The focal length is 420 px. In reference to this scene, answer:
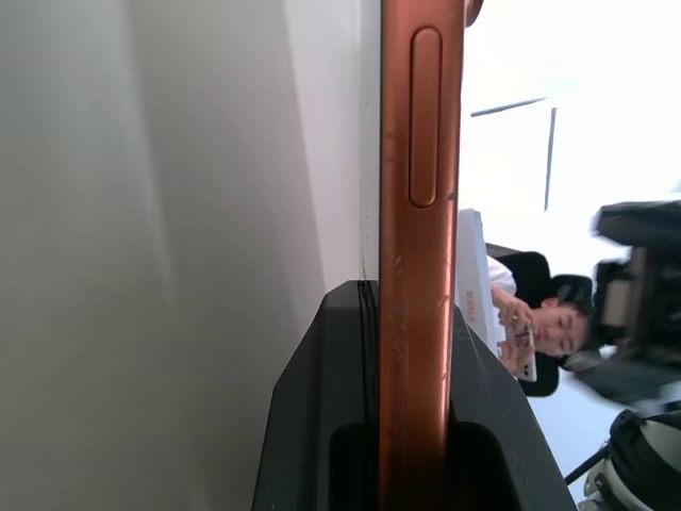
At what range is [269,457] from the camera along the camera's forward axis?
0.06 meters

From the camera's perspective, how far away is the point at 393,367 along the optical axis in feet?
0.19

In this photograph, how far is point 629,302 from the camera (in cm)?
17.5

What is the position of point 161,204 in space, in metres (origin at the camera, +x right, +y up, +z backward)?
(-0.042, 0.013, -0.098)

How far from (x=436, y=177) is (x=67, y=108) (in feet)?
0.24

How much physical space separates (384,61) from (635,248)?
166 millimetres

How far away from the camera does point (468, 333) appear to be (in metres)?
0.08

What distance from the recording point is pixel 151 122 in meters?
0.10

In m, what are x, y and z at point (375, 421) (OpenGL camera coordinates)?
(0.005, -0.023, -0.060)

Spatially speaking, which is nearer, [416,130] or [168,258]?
[416,130]

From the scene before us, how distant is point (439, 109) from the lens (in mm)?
58

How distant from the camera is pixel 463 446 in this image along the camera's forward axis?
0.06m

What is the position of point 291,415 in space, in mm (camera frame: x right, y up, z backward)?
(-7, -23, -61)

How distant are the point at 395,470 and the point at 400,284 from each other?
0.03 meters

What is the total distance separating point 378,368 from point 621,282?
163 millimetres

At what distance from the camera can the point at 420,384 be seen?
5.9 cm

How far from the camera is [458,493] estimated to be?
61mm

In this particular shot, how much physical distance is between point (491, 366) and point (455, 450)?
0.054 feet

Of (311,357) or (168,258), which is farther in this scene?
(168,258)

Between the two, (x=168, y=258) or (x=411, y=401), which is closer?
(x=411, y=401)
